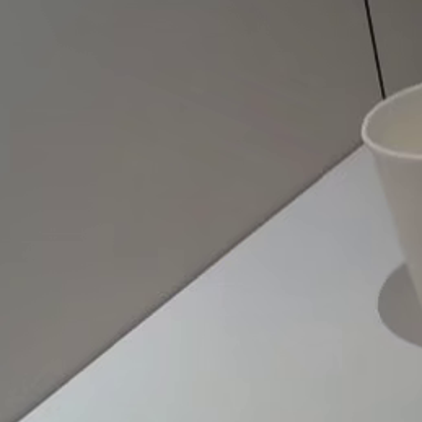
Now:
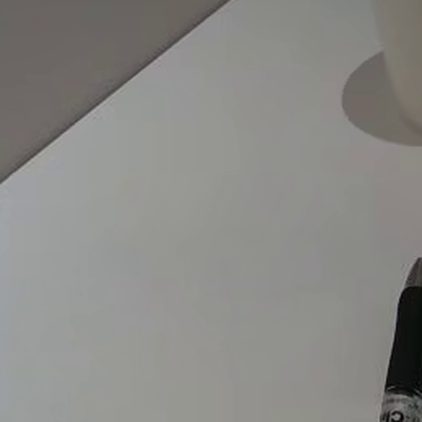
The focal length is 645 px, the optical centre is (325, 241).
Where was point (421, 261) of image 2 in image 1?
out of view
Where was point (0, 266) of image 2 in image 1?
out of view
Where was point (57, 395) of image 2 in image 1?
out of view
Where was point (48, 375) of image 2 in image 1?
out of view
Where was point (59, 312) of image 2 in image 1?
out of view
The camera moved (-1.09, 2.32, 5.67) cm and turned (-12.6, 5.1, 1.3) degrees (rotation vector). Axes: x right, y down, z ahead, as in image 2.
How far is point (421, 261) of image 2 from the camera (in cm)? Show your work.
Same point in image 1: out of view, so can't triangulate
Depth by eye: about 22.5 cm
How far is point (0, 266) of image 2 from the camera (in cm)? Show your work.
Same point in image 1: out of view, so can't triangulate
Depth by eye: about 26.7 cm
